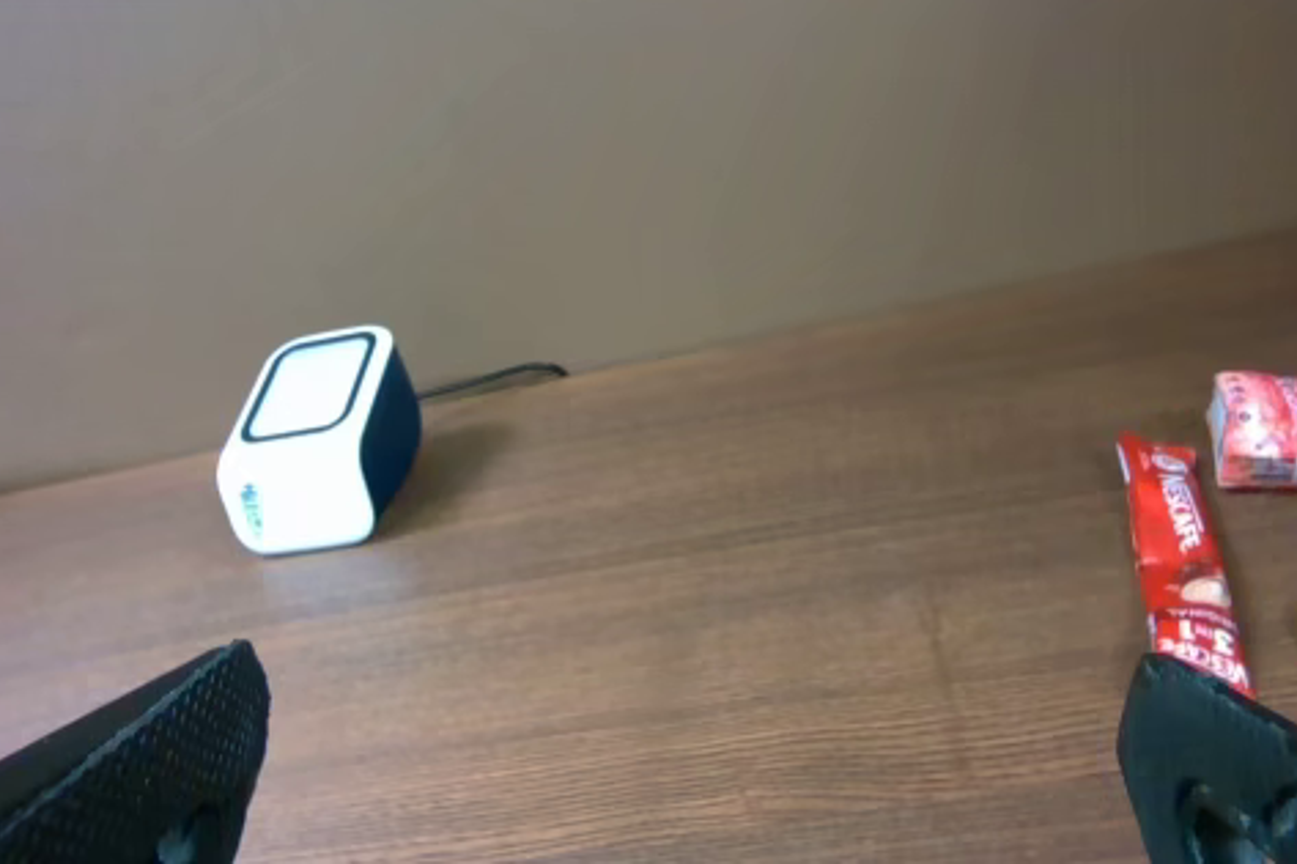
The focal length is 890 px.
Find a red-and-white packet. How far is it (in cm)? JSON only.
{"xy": [1191, 626], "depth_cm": 30.5}
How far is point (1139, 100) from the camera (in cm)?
57.1
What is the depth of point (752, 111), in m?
0.57
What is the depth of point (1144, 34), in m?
0.55
